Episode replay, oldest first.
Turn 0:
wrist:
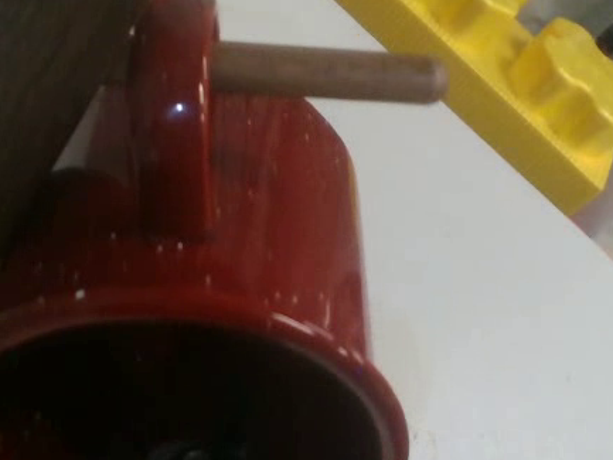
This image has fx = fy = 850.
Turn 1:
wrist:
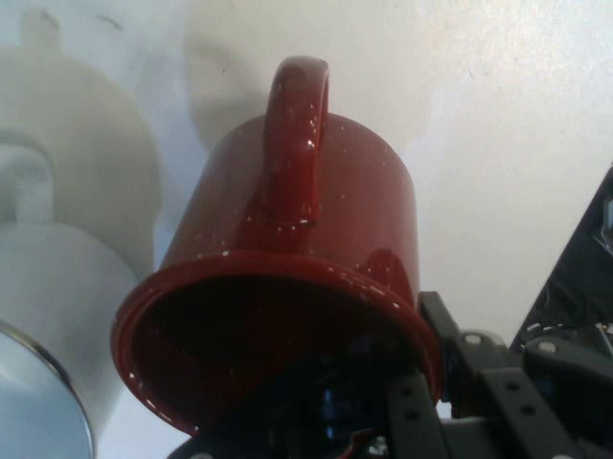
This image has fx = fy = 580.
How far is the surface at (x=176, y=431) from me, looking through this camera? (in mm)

317 millimeters

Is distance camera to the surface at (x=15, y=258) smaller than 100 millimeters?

no

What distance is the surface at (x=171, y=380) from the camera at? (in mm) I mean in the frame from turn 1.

181 millimeters

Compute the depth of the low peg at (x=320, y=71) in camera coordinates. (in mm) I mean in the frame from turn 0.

157 millimeters

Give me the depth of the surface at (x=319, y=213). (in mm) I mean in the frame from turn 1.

142 millimeters

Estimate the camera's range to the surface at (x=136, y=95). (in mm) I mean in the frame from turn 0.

152 millimeters

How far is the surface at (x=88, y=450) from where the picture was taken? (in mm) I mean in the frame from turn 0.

209 millimeters

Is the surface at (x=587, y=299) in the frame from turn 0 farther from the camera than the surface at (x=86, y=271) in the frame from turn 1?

yes

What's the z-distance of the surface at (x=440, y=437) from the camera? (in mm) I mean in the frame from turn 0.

351 millimeters

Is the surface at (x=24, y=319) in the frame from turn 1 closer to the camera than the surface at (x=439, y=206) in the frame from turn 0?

yes

